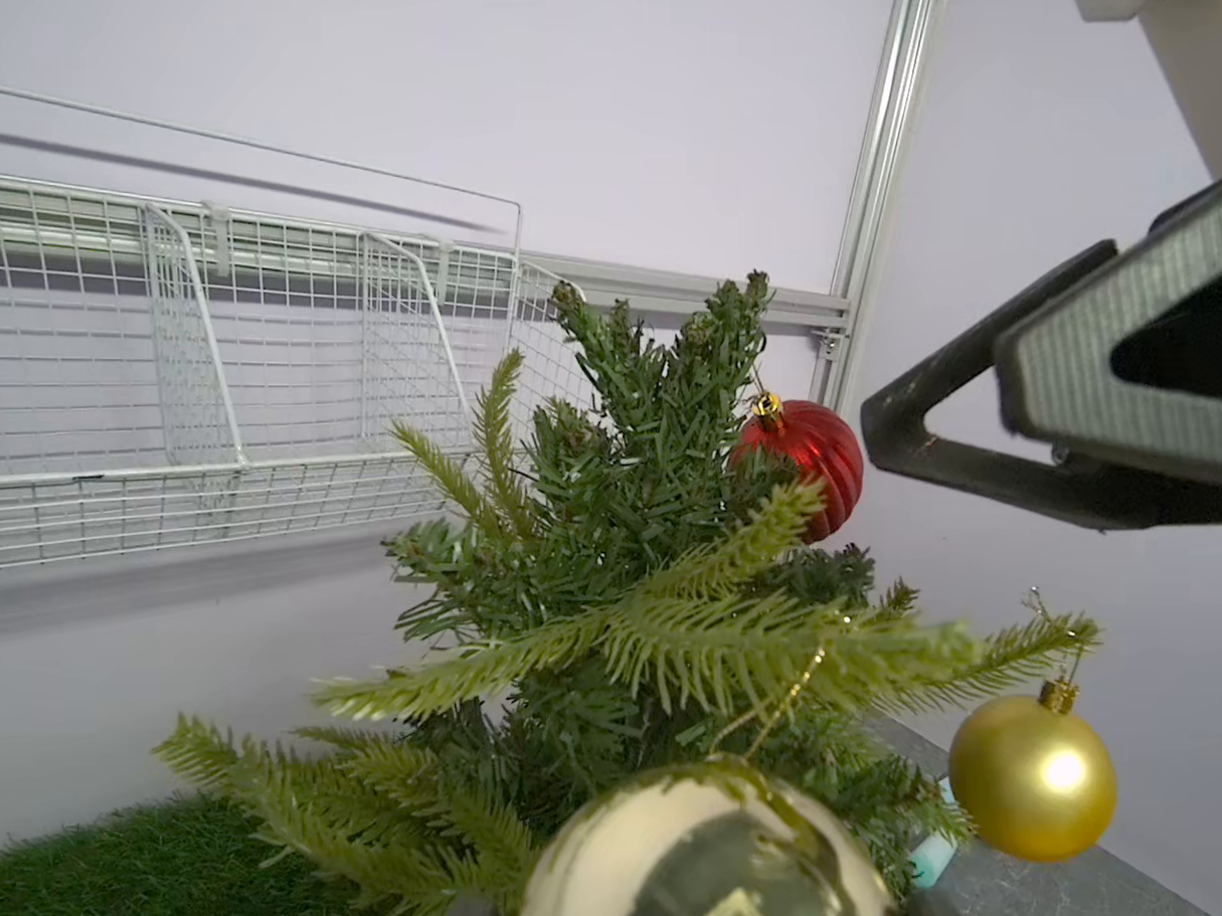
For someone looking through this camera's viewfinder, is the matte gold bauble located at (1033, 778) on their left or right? right
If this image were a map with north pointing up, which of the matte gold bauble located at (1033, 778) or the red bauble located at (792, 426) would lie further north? the red bauble
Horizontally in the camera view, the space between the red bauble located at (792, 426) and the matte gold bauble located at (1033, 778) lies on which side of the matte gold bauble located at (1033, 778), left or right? left
